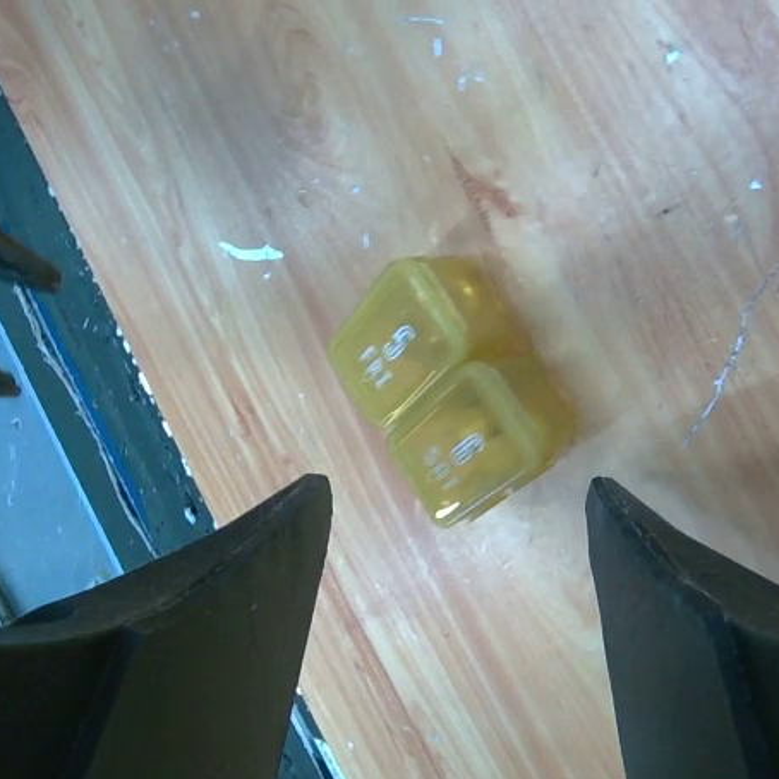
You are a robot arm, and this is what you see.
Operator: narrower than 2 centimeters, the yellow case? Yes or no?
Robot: no
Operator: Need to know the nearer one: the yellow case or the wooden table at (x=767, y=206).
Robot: the wooden table
